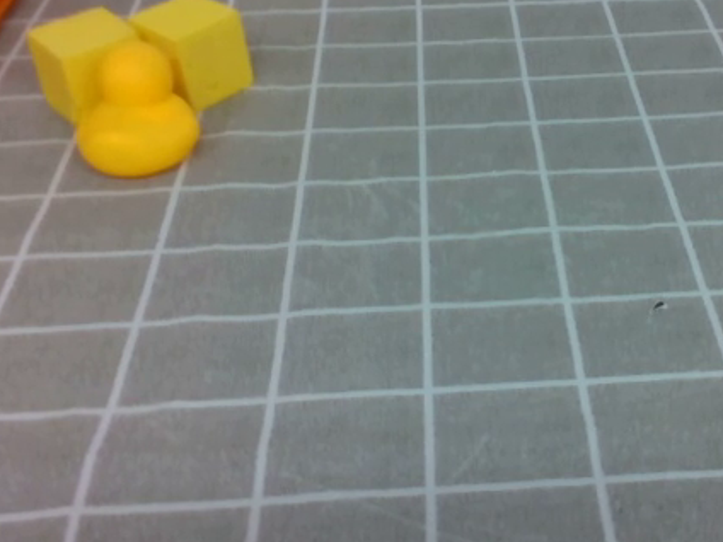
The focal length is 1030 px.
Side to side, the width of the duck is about 43 mm.
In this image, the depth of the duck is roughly 423 mm.
